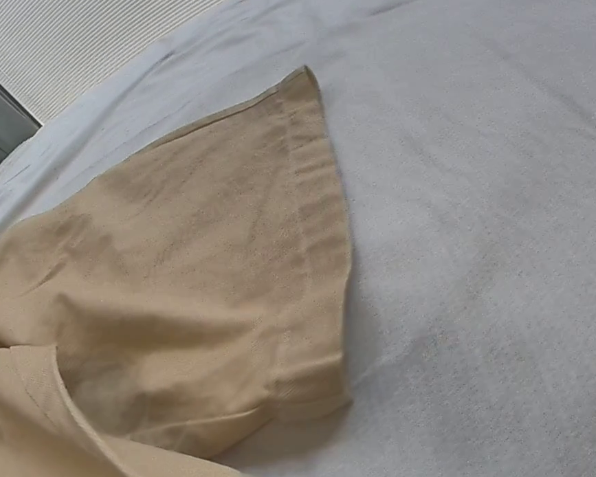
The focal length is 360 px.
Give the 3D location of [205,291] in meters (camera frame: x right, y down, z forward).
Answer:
(-0.040, 0.023, 0.150)

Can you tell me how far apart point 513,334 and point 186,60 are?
20.95 inches

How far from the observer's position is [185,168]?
0.240 m

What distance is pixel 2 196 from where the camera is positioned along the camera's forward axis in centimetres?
60.0

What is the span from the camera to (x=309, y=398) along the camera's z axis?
94 mm

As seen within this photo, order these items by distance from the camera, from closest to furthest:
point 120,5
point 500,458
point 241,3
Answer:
point 500,458 < point 241,3 < point 120,5

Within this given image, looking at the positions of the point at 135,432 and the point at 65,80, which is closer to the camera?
the point at 135,432

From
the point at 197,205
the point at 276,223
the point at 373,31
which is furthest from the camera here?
the point at 373,31

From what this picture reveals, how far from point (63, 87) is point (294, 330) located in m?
1.254

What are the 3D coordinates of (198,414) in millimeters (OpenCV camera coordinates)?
(-31, 56, 101)

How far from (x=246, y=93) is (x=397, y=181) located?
18.9cm

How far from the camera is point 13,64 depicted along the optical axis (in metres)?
0.888

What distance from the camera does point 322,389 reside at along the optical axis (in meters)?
0.092

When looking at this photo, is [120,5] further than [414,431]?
Yes

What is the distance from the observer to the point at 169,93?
1.333 feet

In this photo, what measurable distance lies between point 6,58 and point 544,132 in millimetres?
1371

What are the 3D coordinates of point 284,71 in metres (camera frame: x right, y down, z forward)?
(-0.008, -0.141, 0.291)

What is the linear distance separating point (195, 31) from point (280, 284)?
69.1 cm

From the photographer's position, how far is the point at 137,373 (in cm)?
13.0

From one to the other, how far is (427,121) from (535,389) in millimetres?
136

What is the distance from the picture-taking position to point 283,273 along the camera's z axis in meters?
0.136

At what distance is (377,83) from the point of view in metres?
0.222

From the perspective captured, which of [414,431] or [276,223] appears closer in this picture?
[414,431]
